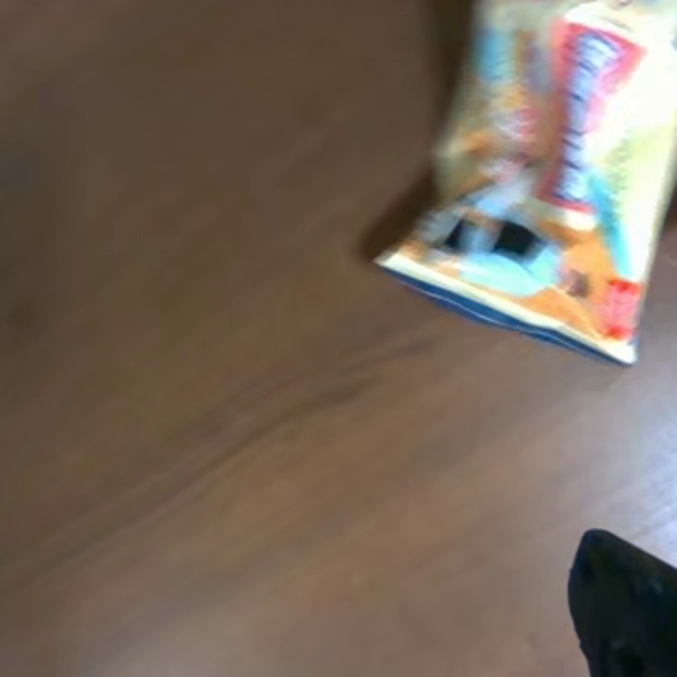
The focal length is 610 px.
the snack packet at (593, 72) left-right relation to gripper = right
